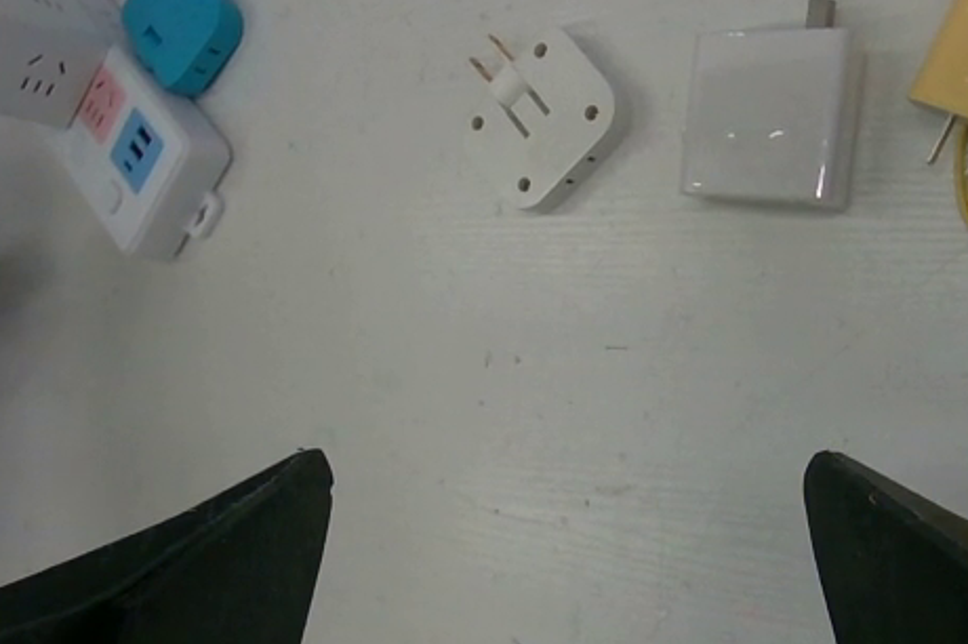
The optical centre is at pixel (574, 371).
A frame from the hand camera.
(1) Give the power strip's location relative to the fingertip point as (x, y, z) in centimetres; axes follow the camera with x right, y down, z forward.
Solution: -22.2, -12.9, 27.7
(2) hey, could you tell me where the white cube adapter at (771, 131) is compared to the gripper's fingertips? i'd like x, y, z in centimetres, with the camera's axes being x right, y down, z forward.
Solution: 6.7, -9.8, 12.7
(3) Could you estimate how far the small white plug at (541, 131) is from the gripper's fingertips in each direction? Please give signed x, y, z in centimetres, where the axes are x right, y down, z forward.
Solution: -1.2, -11.4, 18.2
